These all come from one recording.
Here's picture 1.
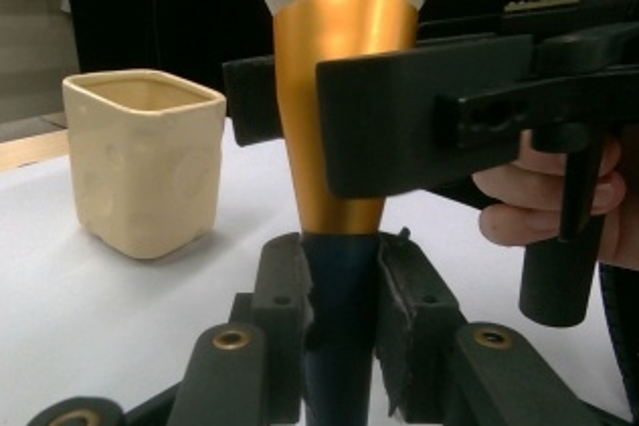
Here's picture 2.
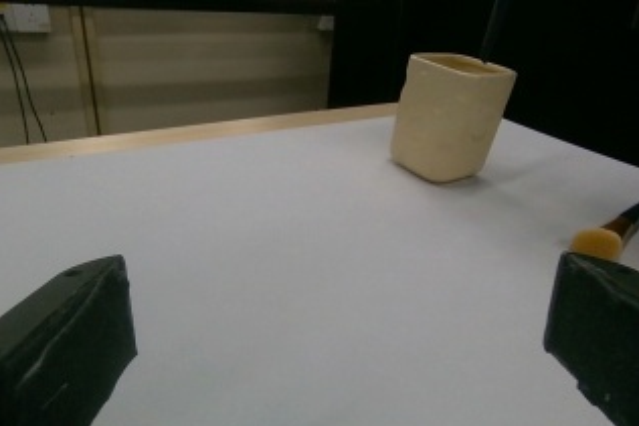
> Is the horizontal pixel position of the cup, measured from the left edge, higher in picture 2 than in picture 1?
yes
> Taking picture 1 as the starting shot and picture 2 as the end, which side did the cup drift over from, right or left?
left
